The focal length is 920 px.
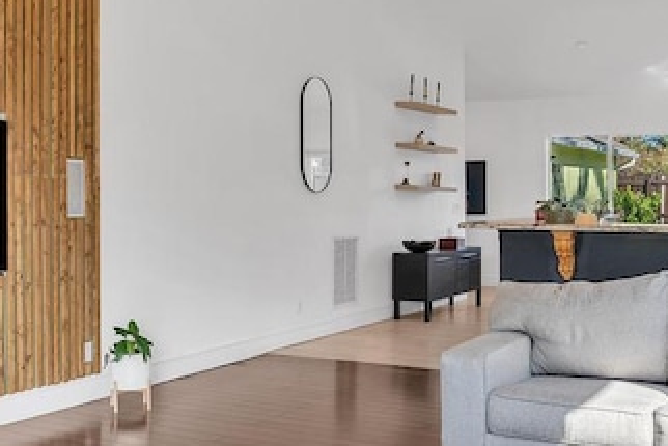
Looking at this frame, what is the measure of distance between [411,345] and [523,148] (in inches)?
225

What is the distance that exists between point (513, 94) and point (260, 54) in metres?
6.00

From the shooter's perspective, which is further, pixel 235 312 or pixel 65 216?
pixel 235 312

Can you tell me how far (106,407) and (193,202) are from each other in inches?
64.4

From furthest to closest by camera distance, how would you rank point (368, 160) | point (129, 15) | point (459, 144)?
point (459, 144) → point (368, 160) → point (129, 15)

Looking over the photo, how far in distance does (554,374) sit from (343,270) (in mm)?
4458

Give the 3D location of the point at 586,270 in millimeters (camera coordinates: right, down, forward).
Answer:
(1620, 305, 5932)

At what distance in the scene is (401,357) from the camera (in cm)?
693

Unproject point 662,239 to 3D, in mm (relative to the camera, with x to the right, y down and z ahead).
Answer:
(2025, 100, 5688)

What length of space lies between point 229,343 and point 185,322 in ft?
1.79

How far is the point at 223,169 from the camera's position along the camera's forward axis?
6687 millimetres

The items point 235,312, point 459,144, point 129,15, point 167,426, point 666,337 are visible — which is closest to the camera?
point 666,337

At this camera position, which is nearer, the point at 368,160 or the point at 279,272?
the point at 279,272

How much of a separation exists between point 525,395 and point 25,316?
2895 millimetres

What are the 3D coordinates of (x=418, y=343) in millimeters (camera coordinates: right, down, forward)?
(692, 991, 7605)

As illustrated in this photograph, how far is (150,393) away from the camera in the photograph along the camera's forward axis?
558 cm

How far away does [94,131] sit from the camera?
5.52 m

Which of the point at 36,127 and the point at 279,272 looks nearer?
the point at 36,127

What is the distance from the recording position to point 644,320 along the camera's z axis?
383cm

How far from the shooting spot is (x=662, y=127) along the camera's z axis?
11.7 meters

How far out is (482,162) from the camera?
41.8ft

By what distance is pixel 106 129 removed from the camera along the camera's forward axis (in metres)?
5.64

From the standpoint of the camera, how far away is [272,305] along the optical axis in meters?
7.32
